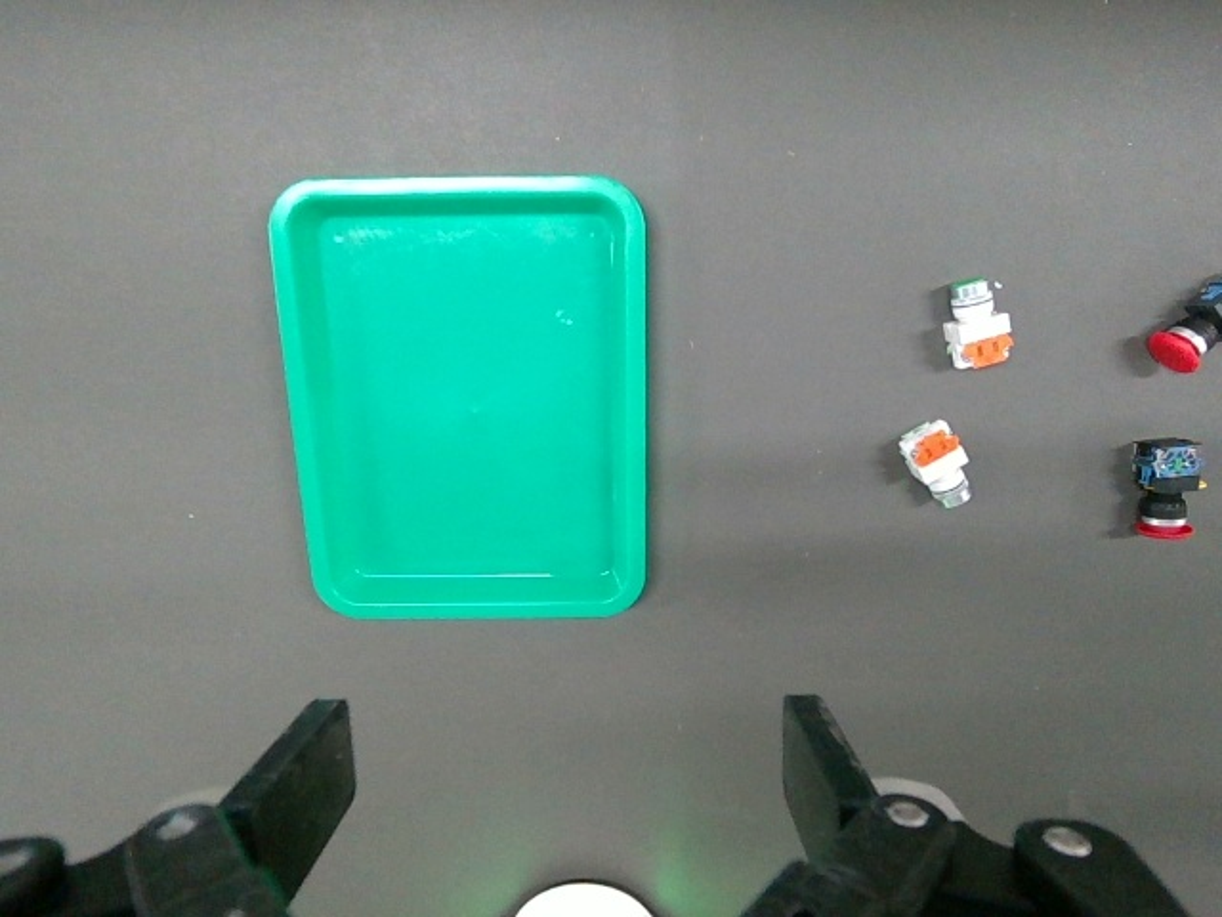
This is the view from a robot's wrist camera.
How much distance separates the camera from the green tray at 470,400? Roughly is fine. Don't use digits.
fifty-eight centimetres
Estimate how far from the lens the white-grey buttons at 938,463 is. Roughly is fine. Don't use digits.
fifty-six centimetres
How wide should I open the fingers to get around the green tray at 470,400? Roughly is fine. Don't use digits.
twenty-seven centimetres
